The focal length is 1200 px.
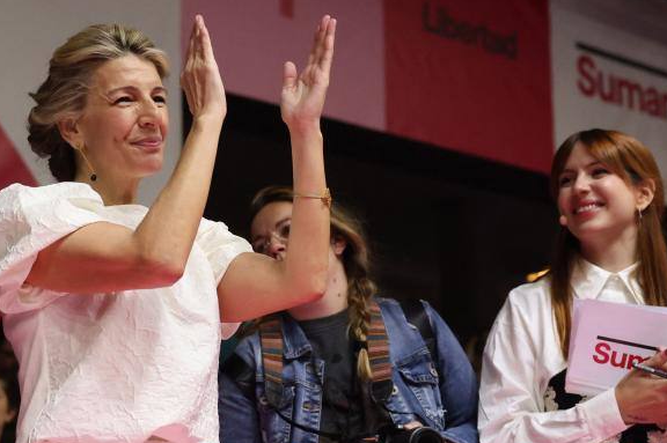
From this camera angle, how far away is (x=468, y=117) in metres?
5.67

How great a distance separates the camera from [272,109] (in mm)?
5030

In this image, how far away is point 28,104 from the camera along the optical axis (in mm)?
4255

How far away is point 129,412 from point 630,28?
204 inches

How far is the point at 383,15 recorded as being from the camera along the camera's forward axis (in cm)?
542

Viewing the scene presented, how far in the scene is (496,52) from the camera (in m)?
5.88

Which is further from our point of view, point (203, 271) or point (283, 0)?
point (283, 0)

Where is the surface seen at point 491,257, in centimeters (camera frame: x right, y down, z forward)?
(109, 25, 829)

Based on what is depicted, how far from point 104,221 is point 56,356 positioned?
0.23 meters

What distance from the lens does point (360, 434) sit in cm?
270

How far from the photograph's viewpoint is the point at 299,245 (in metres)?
2.12

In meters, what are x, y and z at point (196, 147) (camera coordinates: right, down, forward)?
(-0.22, -0.12, 1.94)

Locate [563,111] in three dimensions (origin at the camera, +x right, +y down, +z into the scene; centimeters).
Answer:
(115, -55, 604)

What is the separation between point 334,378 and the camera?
110 inches

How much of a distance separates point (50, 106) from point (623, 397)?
1.31m

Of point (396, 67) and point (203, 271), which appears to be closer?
point (203, 271)

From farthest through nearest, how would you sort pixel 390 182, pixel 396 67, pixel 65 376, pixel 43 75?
1. pixel 390 182
2. pixel 396 67
3. pixel 43 75
4. pixel 65 376

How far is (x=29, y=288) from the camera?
1.89 m

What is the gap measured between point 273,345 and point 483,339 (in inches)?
94.7

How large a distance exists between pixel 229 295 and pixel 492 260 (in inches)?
248

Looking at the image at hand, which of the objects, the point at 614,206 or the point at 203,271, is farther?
the point at 614,206

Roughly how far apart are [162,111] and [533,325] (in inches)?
43.1

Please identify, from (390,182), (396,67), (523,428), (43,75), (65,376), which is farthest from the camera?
(390,182)
